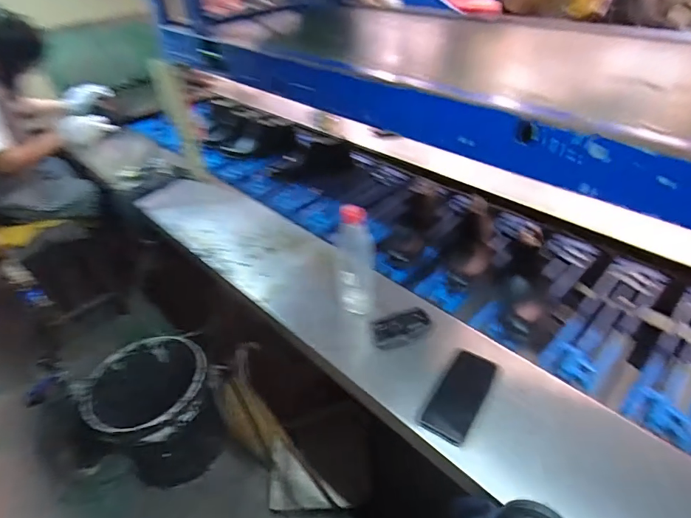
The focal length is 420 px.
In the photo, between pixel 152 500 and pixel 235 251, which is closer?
pixel 235 251

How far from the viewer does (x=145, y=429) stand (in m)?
1.109

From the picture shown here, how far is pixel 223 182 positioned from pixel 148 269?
0.377 m

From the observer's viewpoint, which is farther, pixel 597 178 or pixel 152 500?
pixel 152 500

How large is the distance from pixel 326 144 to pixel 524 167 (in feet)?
3.191

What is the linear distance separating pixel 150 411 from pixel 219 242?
0.619 m

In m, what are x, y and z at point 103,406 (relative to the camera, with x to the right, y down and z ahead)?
(-0.700, 0.430, 1.245)

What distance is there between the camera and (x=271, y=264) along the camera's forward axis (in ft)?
3.238

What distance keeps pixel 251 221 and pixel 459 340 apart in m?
0.681

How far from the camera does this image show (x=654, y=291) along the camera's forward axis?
92.5 centimetres

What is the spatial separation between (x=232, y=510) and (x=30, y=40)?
158.1cm

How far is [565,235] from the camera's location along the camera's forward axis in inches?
41.69

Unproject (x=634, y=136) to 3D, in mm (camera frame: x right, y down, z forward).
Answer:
(356, -150, 513)

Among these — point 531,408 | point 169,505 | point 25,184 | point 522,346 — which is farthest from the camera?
point 25,184

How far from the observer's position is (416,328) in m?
0.765

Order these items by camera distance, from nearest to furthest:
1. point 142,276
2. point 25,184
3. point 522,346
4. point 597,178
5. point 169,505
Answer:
point 597,178 → point 522,346 → point 169,505 → point 142,276 → point 25,184

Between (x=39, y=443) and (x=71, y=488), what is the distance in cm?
18.8

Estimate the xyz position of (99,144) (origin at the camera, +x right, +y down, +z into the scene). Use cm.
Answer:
(-100.2, -46.5, 175.0)

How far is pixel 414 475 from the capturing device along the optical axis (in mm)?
1243

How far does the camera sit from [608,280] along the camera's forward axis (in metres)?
0.918

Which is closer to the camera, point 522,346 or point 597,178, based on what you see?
point 597,178

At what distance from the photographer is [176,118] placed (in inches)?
51.65

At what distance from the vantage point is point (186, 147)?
1361 millimetres
